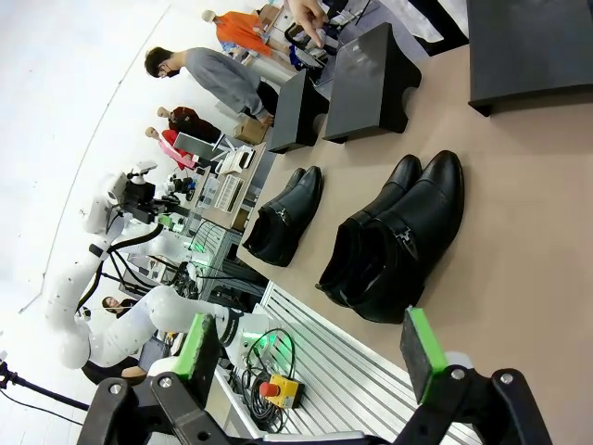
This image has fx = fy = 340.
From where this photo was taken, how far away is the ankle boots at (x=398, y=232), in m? It's 0.427 metres away.
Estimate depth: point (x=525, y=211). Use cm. Around 34.9 centimetres.
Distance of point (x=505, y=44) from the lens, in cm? 35.0 centimetres from the camera.
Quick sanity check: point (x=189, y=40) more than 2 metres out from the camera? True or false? true
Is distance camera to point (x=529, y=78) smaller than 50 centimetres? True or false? true
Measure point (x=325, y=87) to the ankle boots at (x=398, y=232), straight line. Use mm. Close to 3422 millimetres.
